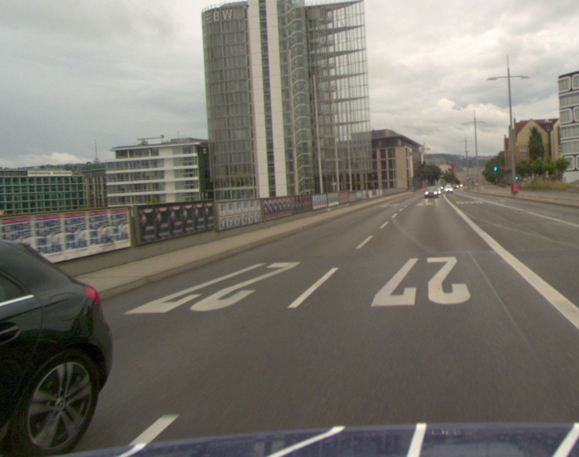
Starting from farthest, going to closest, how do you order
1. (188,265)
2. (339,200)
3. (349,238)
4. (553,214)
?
(339,200)
(553,214)
(349,238)
(188,265)

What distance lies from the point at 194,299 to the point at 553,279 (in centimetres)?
629

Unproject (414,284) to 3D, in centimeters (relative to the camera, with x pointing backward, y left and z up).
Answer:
(-886, -242, -109)

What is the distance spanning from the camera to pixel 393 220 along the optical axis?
22.5 m

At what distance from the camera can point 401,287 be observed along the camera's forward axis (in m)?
7.71

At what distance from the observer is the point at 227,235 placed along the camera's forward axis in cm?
1631

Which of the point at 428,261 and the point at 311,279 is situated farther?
the point at 428,261

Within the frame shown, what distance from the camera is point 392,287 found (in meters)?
7.82

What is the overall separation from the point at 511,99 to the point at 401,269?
41652mm

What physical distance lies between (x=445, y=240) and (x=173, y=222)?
27.2 ft

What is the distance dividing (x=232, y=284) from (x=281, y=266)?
166 centimetres

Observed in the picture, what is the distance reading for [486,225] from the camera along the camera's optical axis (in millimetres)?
19520

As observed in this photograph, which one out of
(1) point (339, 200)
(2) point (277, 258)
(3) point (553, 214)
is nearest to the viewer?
(2) point (277, 258)

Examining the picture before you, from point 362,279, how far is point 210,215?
7453 millimetres

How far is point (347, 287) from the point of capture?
814 cm

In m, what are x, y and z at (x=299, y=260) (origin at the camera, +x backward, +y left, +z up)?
(-11.75, -0.34, -0.76)

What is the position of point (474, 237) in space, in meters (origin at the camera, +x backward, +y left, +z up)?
(-15.53, -6.48, -0.37)

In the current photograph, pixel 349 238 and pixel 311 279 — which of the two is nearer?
pixel 311 279

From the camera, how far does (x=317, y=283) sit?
8760mm

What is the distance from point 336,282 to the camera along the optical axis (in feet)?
28.6

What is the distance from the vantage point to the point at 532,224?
61.1 feet

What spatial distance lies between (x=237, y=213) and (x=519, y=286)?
10.9 metres

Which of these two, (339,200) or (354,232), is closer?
(354,232)
